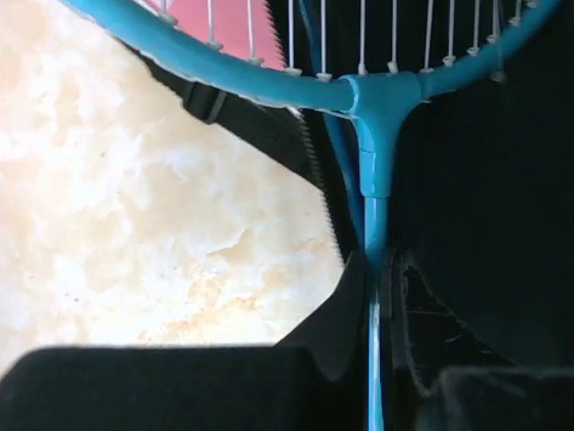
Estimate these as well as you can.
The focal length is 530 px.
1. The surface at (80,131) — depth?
Around 30.4cm.
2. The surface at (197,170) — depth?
Around 28.6cm.
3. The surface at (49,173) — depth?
Around 31.1cm.
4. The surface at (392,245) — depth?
Around 13.5cm.
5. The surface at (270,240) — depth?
Around 27.8cm.
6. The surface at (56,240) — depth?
Around 31.2cm.
